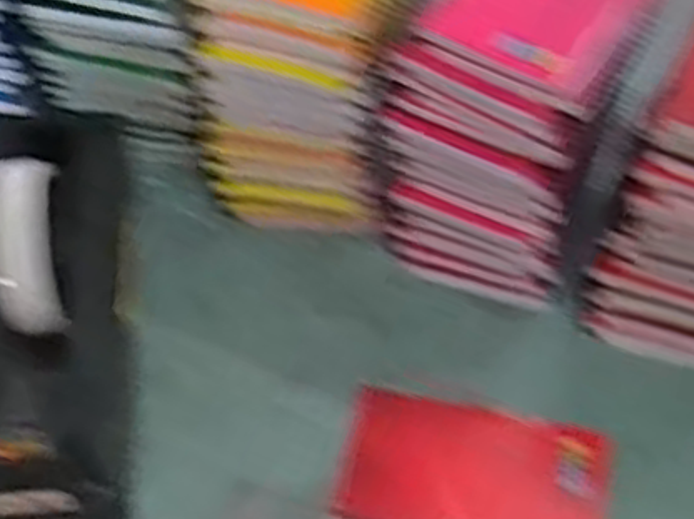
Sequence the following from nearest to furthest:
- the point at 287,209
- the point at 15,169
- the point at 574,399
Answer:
the point at 15,169
the point at 574,399
the point at 287,209

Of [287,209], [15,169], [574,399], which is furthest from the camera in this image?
[287,209]

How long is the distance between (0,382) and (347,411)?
0.18 meters

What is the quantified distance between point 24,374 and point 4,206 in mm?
77

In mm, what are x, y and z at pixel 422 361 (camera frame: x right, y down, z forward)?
(42, 56, 591)

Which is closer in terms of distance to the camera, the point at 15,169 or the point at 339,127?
the point at 15,169

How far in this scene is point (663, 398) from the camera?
0.58 meters

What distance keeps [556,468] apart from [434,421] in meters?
0.07

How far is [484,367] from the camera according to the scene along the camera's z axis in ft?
1.94

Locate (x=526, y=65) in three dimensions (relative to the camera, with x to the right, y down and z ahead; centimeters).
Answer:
(8.7, -9.3, 52.3)

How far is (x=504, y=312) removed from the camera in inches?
23.97

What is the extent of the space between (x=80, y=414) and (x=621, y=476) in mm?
272

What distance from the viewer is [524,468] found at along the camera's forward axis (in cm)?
53.8

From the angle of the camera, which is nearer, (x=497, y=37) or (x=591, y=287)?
(x=497, y=37)

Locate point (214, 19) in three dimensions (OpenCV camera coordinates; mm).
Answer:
(-70, -126, 574)

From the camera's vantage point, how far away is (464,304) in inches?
24.02

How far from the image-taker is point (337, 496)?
52.9cm

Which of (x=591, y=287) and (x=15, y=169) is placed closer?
(x=15, y=169)

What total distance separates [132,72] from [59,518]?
264 mm

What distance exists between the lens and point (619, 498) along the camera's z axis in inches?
21.40

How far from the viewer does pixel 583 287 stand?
1.959ft

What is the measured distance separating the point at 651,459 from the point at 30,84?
0.42 metres

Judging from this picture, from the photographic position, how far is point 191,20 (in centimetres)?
57.5
